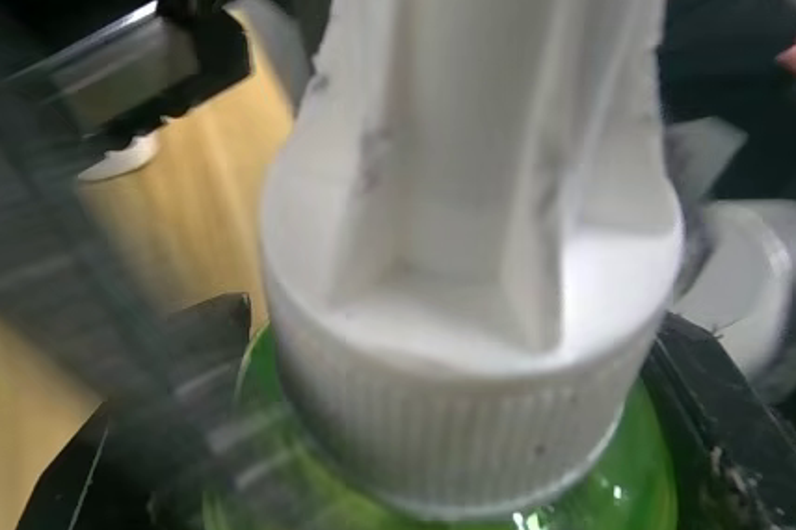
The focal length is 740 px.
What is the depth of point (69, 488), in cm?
6.5
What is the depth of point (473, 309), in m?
0.05
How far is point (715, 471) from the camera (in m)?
0.06
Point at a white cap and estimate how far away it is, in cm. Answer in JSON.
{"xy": [488, 99], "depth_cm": 4.9}
